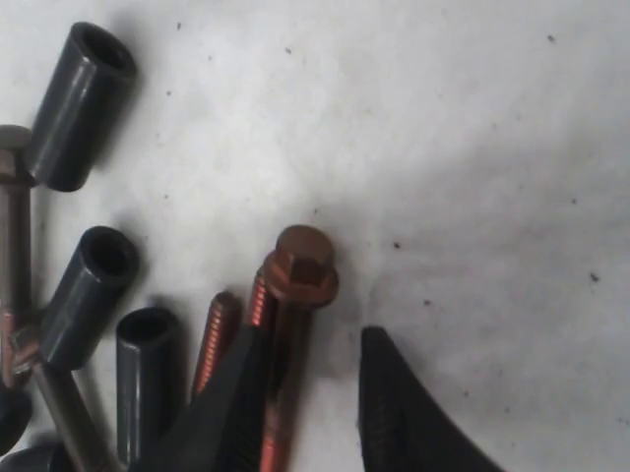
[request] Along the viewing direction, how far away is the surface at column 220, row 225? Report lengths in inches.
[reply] 4.7
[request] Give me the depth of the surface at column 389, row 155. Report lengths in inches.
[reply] 4.0
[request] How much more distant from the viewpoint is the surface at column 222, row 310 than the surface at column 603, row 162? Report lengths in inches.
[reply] 1.0
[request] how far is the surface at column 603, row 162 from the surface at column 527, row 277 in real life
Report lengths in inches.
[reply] 1.0
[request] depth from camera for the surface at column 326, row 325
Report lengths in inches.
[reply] 4.6
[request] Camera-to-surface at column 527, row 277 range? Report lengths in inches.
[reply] 3.9
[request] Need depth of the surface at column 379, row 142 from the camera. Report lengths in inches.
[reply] 4.0
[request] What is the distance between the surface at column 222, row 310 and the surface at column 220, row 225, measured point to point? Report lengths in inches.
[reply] 0.8
